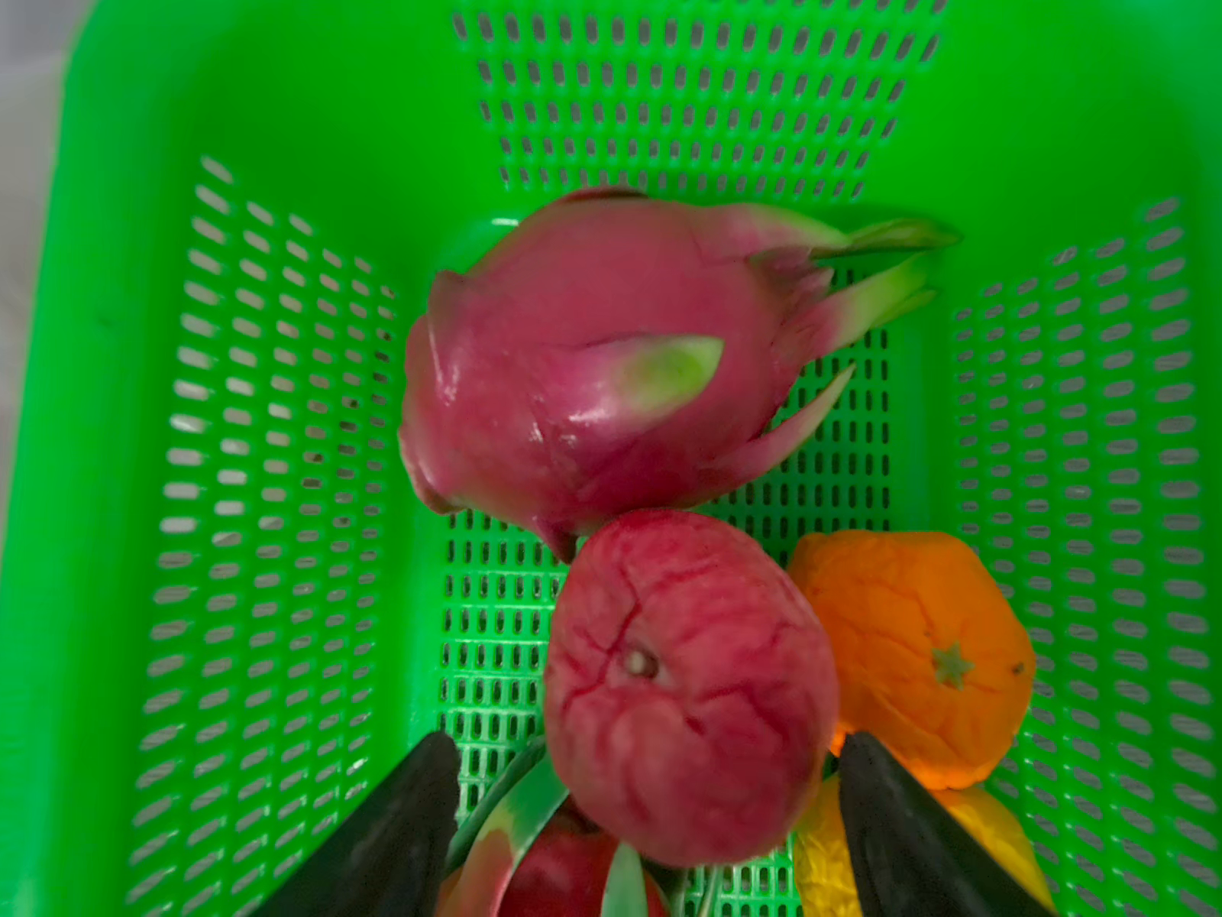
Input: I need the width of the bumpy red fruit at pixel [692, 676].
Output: 52 mm.
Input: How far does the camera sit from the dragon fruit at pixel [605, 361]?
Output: 111 mm.
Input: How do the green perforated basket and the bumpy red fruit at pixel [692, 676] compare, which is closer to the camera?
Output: The bumpy red fruit.
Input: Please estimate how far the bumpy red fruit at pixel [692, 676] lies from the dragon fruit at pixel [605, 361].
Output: 62 mm.
